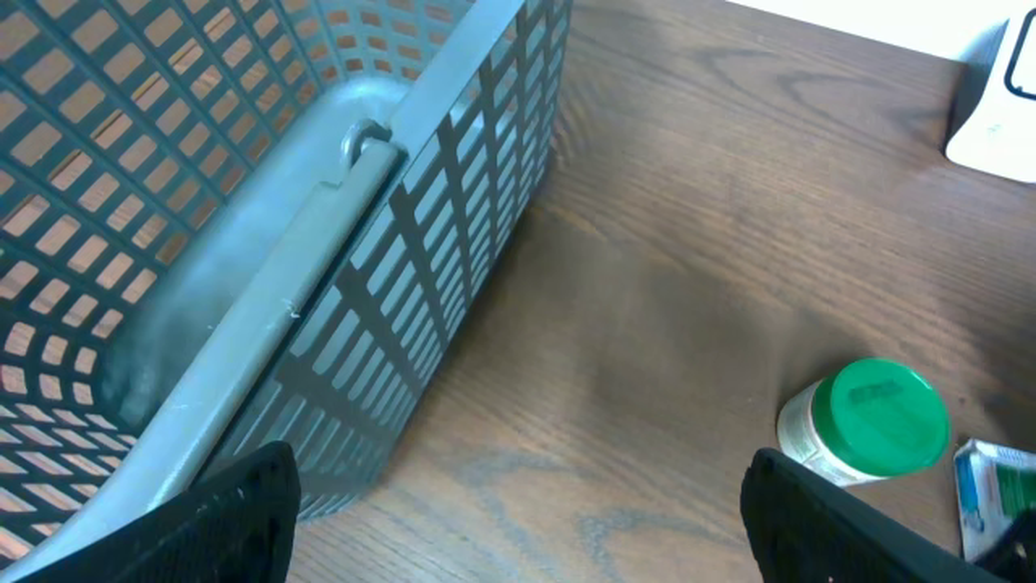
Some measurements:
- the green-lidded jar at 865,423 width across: 6.5cm.
